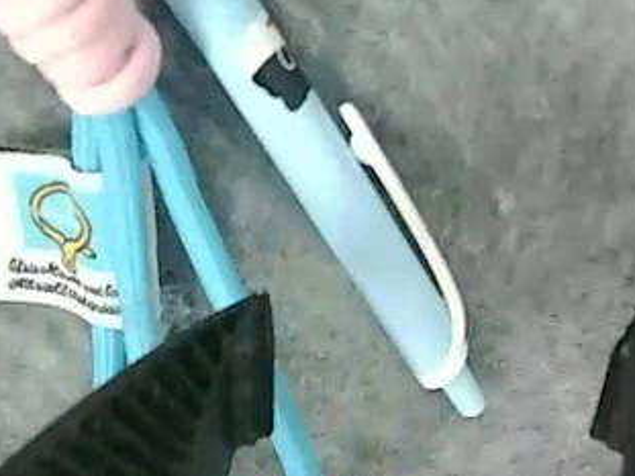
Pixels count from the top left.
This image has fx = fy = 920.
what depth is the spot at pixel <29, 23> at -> That's 11.1 centimetres.
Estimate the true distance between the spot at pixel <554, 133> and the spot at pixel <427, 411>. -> 5.7 centimetres
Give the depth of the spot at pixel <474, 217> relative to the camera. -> 15.0 centimetres.
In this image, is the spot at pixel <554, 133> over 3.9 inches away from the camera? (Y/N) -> Y.
